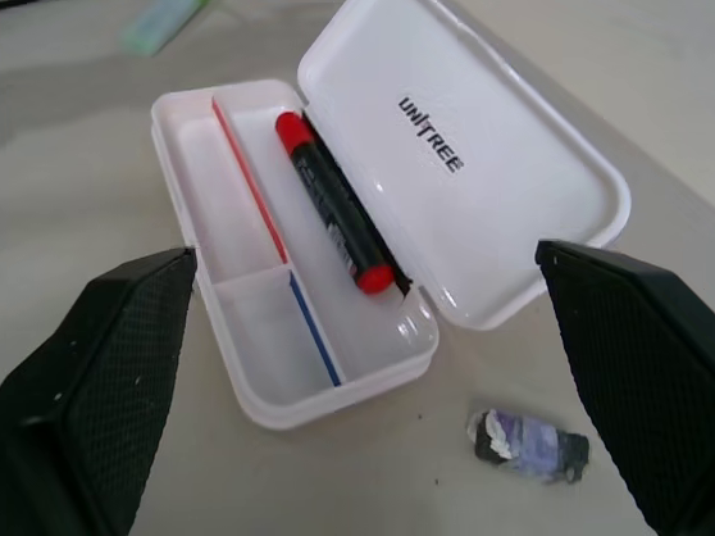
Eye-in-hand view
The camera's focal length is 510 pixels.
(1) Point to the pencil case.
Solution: x=367, y=358
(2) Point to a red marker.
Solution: x=332, y=201
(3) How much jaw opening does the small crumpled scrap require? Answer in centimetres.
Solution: 2.1
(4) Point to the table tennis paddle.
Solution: no table tennis paddle visible
